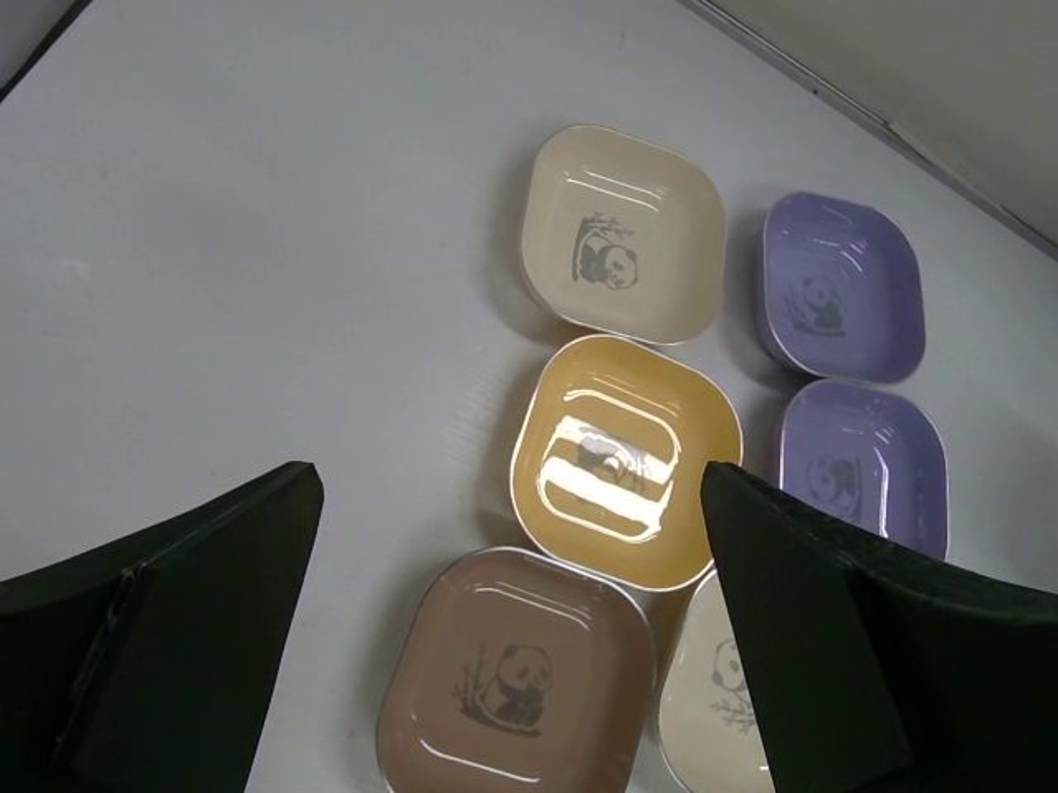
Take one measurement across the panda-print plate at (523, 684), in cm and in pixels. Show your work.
Real size ~ 14.5 cm
Edge pixels: (397, 670), (655, 670)
Size in the image = 655 - 397 = 258 px
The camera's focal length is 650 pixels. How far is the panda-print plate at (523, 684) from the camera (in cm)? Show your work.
Depth = focal length * real size / size in the image = 650 * 14.5 / 258 = 36.5 cm
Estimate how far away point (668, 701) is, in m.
0.400
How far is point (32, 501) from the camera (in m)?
0.322
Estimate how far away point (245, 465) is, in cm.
35.6
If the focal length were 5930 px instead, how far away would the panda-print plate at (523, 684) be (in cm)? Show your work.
Depth = focal length * real size / size in the image = 5930 * 14.5 / 258 = 333.3 cm
